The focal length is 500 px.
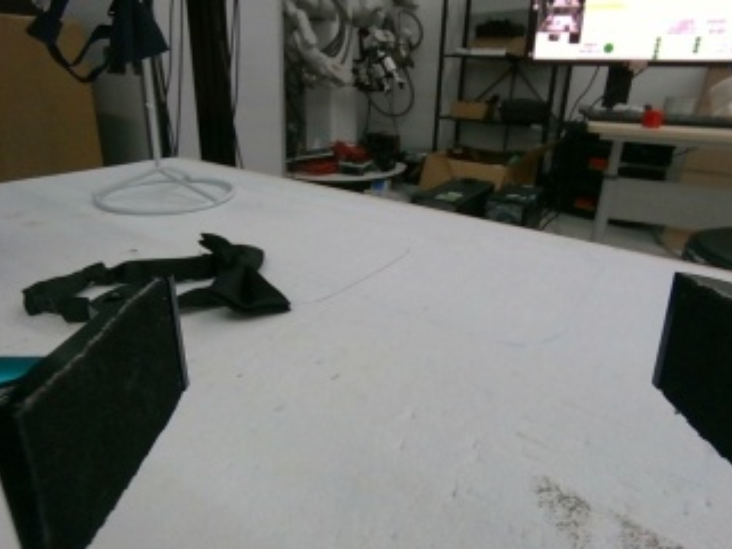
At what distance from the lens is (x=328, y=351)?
252mm

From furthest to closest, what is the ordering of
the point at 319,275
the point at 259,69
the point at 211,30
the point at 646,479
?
1. the point at 259,69
2. the point at 211,30
3. the point at 319,275
4. the point at 646,479

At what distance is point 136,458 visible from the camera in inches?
2.87

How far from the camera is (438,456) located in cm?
18.7

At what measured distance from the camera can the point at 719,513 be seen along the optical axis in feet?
0.54

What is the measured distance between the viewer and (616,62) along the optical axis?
59.37 inches

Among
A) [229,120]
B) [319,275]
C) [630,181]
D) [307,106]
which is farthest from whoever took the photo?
[307,106]

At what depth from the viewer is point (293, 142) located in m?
3.04

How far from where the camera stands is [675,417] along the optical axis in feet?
0.69

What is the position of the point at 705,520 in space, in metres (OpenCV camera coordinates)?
(0.112, 0.081, 0.163)

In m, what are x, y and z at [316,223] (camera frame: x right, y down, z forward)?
(-0.044, -0.046, 0.444)

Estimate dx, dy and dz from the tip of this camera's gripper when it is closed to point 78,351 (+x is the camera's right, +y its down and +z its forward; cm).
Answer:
(-4.4, 0.3, -5.1)

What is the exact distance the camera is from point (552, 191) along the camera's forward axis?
107.85 inches

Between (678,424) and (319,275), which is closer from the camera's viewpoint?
(678,424)

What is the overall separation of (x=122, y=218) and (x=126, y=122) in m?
2.03

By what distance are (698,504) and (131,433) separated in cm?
18.6

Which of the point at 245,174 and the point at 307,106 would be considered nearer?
the point at 245,174

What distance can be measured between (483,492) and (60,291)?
0.844 feet

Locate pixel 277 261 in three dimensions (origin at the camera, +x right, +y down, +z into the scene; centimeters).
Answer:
(-6.3, -0.9, 35.9)

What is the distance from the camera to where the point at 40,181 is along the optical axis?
1.858 ft

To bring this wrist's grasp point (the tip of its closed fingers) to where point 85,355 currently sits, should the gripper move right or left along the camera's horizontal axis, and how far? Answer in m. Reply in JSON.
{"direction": "left", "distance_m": 0.044}

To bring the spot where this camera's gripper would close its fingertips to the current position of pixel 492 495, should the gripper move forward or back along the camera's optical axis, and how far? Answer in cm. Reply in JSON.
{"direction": "forward", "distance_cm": 5.9}

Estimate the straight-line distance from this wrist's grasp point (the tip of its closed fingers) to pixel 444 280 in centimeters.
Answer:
23.0

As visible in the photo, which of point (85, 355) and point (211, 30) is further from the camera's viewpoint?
point (211, 30)

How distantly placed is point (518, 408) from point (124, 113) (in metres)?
2.38

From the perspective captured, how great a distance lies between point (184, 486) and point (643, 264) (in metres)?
0.35

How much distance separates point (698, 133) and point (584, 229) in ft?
4.50
